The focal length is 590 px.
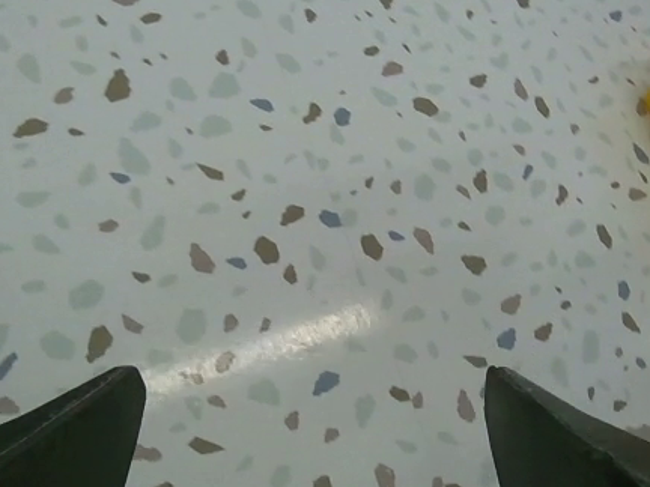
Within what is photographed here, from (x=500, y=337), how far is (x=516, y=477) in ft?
0.94

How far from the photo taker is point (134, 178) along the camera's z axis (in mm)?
356

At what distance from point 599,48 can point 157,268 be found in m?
0.45

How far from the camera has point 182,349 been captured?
326 millimetres

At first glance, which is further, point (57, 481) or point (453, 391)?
point (453, 391)

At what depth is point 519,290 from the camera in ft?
1.35

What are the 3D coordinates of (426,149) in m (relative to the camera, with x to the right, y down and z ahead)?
(0.075, -0.069, 0.434)

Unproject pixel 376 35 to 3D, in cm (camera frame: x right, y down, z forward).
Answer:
(4.0, -16.0, 46.1)

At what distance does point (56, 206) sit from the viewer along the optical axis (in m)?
0.34

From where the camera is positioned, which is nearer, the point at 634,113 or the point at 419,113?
the point at 419,113

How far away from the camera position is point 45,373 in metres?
0.30

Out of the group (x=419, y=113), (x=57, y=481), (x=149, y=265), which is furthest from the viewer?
(x=419, y=113)

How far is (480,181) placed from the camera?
0.44 meters

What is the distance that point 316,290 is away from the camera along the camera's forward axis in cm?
36.4

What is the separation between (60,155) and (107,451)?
26.6 cm

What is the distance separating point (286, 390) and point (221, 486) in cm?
6.3

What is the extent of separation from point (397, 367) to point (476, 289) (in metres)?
0.09

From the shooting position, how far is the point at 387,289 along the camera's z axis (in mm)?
380

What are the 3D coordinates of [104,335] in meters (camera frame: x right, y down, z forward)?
(-0.119, 0.050, 0.316)

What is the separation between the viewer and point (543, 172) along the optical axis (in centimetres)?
46.3

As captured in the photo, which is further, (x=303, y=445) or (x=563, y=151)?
(x=563, y=151)

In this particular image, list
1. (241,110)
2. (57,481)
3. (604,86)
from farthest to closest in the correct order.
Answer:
(604,86)
(241,110)
(57,481)

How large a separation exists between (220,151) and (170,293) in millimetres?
100
